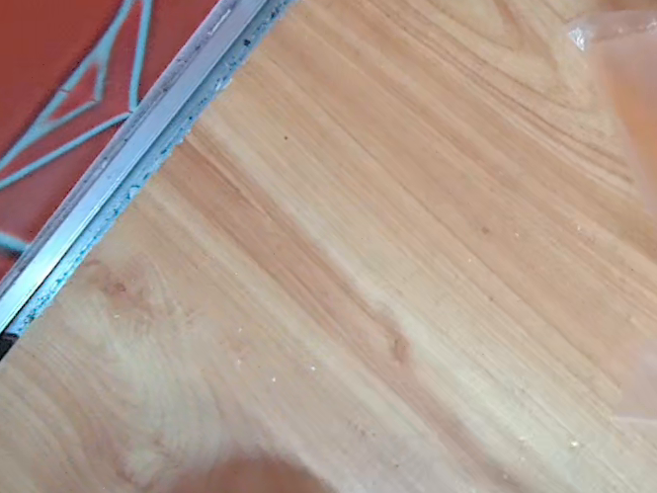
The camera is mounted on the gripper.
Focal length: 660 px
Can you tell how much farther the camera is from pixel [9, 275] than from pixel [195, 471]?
Roughly 0.092 m farther from the camera.
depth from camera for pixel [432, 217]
Somewhere near 0.251 m.
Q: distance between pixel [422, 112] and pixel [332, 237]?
It comes to 0.056 m.
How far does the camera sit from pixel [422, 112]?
That's 0.254 m.
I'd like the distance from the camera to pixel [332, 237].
Depth: 0.265 m.
